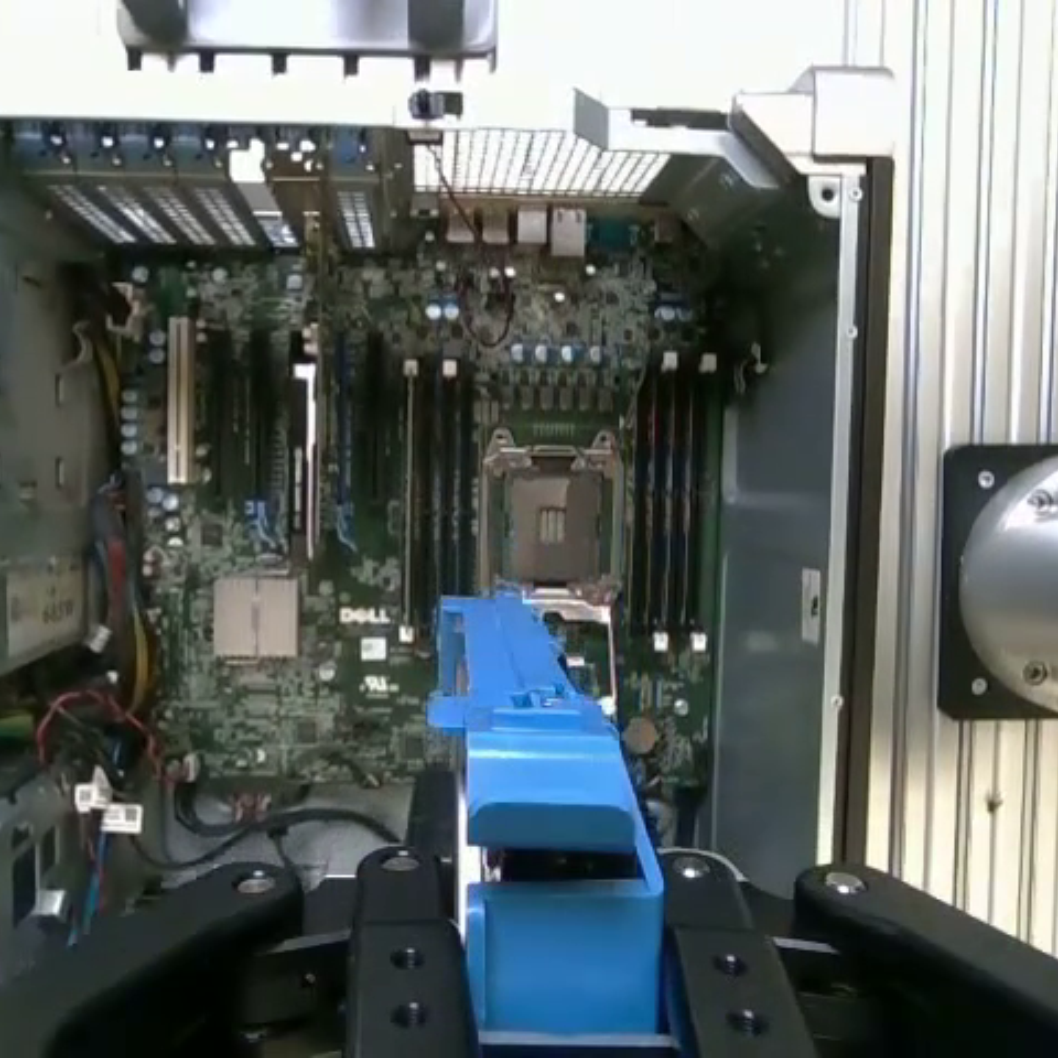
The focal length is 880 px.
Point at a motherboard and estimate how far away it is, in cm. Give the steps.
Position in the image: (366, 439)
Edge pixels: (139, 504), (715, 504)
Span in the image = 715 - 139 = 576 px
Physical span ≈ 31.5 cm
Depth = focal length * physical span / span in the image = 880 * 31.5 / 576 = 48.1 cm
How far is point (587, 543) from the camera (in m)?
0.481
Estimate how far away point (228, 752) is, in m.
0.485
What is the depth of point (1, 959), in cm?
36.0
